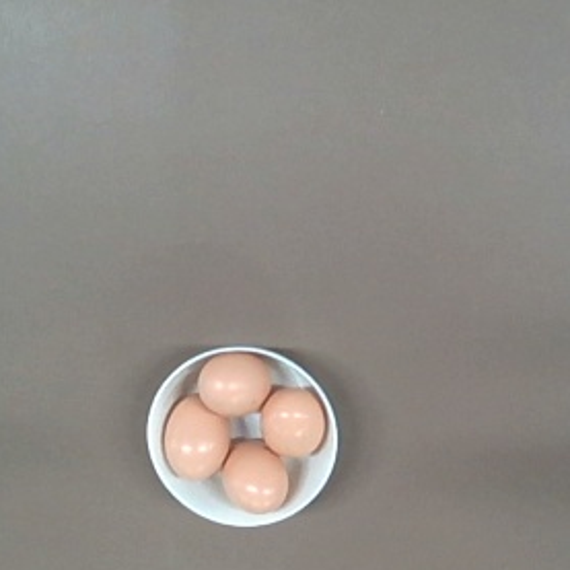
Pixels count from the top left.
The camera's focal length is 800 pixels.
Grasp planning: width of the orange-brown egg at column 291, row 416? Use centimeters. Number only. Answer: 4
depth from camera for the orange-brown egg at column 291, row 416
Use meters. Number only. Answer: 0.49
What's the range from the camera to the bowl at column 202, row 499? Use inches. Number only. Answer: 20
